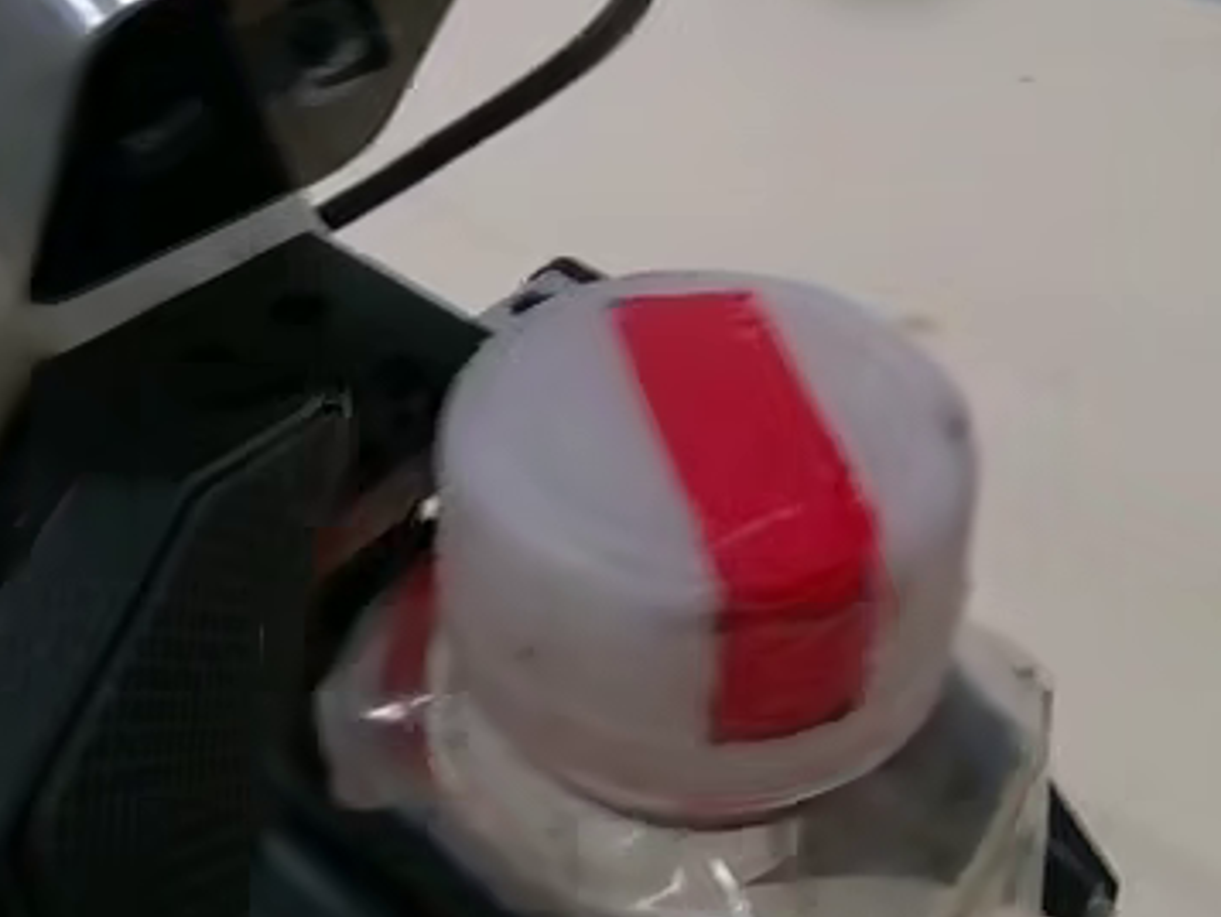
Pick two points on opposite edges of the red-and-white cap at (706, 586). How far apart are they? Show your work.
True size: about 4.1 cm
Edge pixels: (706, 275), (706, 819)
Apparent size = 819 - 275 = 544 px
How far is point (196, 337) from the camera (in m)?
0.14
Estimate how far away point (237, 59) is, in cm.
11.2
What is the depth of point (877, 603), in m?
0.09
